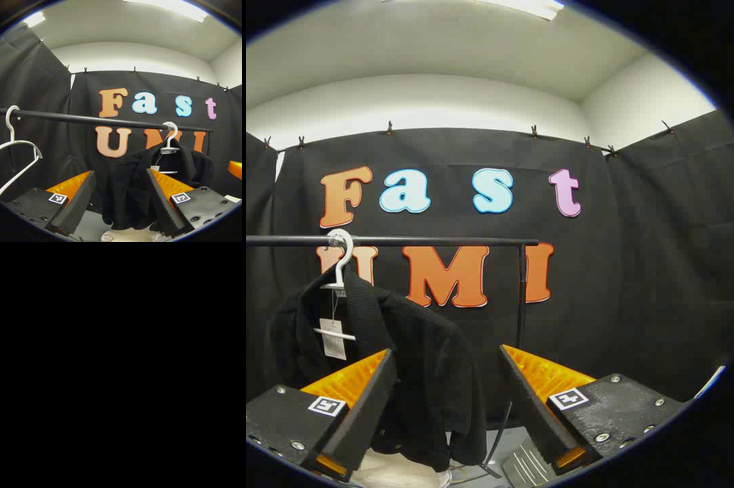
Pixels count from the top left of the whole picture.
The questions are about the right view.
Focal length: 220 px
Question: Compare the depth of the spot at (601, 289) and the spot at (388, 209); which is closer to the camera?
Answer: The spot at (388, 209), it seems.

Question: How far is the spot at (431, 351) from me, looking through this camera?
Answer: 25.5 centimeters from the camera.

Question: dist the spot at (527, 241) to the spot at (388, 209)?
Answer: Roughly 68.2 centimeters.

